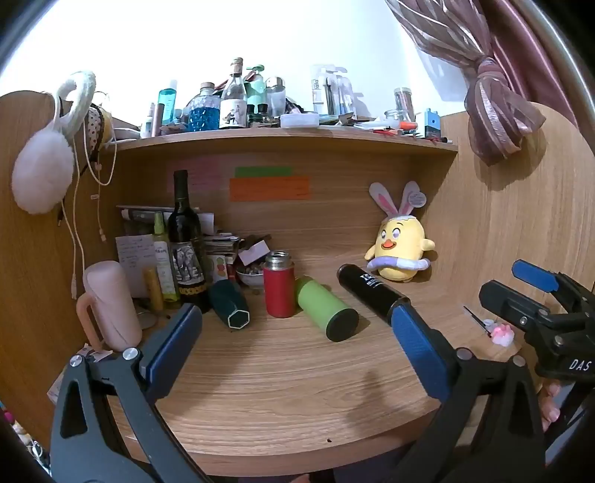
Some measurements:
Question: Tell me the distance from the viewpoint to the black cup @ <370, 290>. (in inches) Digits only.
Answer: 17.3

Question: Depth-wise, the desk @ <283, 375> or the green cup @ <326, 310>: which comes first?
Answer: desk

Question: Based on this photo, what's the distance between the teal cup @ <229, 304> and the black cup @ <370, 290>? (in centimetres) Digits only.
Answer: 27.6

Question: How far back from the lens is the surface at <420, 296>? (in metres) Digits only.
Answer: 0.493

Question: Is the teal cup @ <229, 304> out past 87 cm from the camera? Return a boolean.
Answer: false

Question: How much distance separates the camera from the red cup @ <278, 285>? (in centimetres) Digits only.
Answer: 41.7

